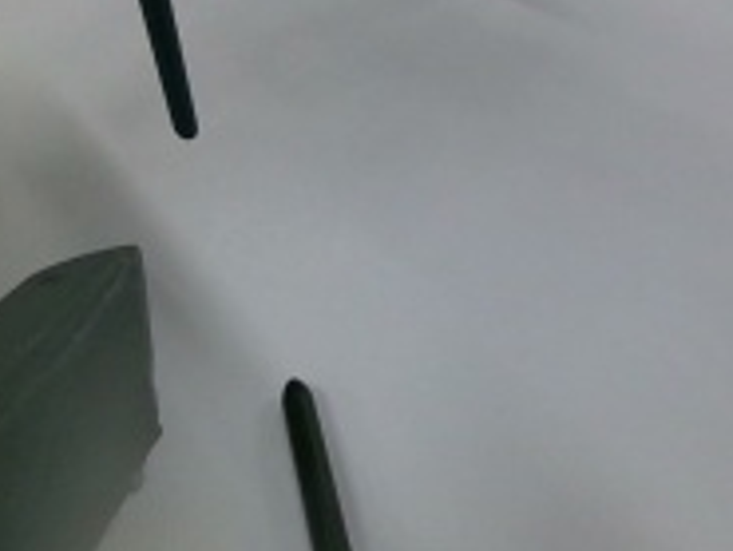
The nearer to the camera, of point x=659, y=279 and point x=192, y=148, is point x=659, y=279.
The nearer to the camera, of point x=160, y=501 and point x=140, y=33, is point x=160, y=501.
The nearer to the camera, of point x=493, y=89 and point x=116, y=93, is point x=493, y=89.
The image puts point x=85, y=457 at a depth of 0.076 m.
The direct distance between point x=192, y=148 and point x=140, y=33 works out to 0.104 m.
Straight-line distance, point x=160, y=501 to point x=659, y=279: 0.130 m.
